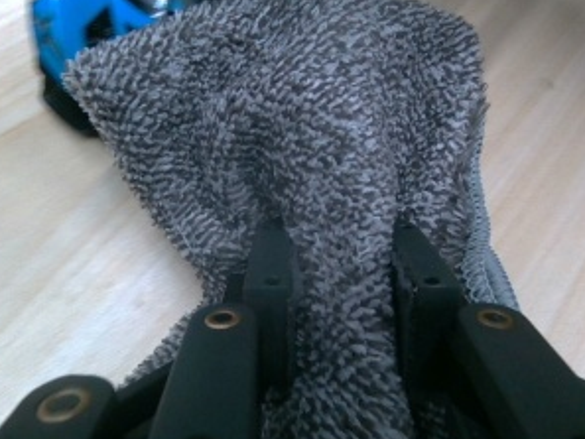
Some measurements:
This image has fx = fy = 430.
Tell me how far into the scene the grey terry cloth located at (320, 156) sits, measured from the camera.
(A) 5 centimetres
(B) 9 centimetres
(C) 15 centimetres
B

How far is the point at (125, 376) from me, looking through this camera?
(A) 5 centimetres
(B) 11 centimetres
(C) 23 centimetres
B

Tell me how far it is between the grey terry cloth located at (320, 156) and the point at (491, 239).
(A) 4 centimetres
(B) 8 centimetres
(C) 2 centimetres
B

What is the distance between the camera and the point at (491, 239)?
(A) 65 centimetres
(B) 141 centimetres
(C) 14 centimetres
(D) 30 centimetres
C

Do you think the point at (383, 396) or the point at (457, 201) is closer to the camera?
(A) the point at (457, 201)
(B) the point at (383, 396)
B

